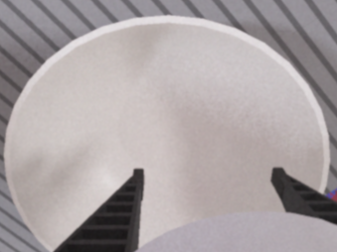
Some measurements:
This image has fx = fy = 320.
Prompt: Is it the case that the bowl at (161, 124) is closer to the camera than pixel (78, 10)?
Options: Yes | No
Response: No

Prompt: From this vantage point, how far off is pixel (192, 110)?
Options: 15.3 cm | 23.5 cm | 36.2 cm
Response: 23.5 cm

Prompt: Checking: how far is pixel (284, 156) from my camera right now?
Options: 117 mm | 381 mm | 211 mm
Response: 211 mm

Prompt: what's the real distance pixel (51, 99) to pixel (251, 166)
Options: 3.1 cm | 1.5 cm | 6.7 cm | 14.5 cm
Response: 14.5 cm

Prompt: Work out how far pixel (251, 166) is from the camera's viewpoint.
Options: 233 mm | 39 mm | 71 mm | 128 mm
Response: 233 mm

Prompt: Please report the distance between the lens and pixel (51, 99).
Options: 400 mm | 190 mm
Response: 190 mm

